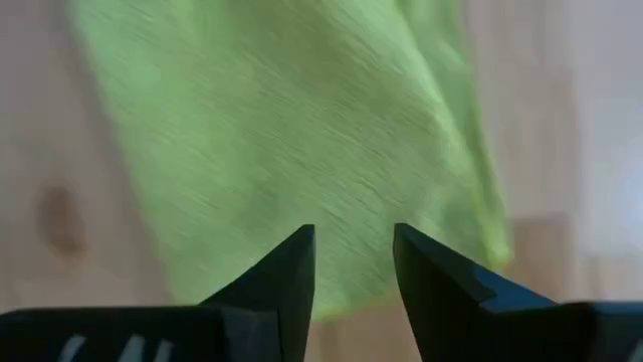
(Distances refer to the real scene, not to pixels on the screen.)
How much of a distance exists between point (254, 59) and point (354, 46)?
44 mm

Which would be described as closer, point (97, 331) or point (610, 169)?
point (97, 331)

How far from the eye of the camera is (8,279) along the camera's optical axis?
0.477 feet

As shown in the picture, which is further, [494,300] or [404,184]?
[404,184]

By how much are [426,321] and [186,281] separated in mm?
113

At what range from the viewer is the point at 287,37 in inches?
5.54

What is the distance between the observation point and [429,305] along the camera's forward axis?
0.255 ft

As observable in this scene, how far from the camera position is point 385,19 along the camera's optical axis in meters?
0.141

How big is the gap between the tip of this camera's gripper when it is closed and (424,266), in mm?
32

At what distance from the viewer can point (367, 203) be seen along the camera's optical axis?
5.84 inches

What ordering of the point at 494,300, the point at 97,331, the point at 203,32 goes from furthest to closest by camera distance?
the point at 203,32
the point at 494,300
the point at 97,331

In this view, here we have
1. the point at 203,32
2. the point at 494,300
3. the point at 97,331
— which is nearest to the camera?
the point at 97,331

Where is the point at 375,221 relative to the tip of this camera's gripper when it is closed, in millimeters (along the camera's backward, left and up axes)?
(-40, -11, 0)

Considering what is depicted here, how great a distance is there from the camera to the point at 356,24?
5.56 inches

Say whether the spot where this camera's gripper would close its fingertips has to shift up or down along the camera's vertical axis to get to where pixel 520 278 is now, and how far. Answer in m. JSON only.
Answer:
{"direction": "down", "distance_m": 0.027}

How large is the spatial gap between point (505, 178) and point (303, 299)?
0.382 feet

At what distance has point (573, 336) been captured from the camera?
3.8 centimetres

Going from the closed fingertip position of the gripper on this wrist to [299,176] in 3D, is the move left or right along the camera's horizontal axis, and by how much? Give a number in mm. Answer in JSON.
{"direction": "left", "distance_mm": 23}

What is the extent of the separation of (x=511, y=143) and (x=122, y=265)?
0.612 ft

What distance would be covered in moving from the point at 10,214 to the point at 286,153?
0.412ft

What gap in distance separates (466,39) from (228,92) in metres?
0.107

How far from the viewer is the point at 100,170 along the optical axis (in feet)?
0.468

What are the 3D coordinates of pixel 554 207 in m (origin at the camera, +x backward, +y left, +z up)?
(-0.151, -0.106, -0.012)

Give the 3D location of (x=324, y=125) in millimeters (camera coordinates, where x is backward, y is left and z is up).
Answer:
(-145, 2, 25)

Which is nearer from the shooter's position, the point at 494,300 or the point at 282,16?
the point at 494,300

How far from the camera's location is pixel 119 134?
142mm

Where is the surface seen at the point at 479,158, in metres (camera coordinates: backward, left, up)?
(-0.148, -0.069, 0.011)
